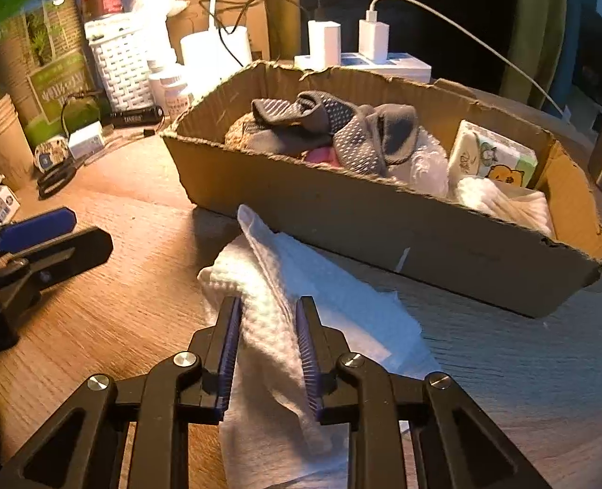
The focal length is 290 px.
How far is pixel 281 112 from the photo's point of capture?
18.0cm

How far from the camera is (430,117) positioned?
0.624 ft

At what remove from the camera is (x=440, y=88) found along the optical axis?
0.173m

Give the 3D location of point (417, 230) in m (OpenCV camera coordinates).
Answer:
(0.052, -0.006, 0.122)

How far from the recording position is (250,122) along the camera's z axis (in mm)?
199

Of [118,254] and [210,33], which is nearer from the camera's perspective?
[118,254]

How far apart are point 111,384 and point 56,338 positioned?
5.21 inches

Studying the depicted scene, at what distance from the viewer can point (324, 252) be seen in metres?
0.173

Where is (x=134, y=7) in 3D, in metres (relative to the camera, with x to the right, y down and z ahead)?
(-0.194, -0.291, 0.219)

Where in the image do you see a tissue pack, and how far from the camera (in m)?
[492, 157], 0.165 m

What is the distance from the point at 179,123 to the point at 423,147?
151 mm

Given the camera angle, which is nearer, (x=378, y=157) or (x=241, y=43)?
(x=378, y=157)

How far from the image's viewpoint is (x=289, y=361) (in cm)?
10.9

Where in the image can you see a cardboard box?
(365, 222)

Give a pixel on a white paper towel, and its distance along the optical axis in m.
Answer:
(264, 321), 0.117 m

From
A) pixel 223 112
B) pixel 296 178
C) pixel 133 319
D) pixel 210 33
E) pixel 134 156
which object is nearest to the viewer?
pixel 296 178

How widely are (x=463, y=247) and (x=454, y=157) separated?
98 millimetres

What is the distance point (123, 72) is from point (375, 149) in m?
0.309

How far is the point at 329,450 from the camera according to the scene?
0.103 m

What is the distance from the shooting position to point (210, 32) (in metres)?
0.294
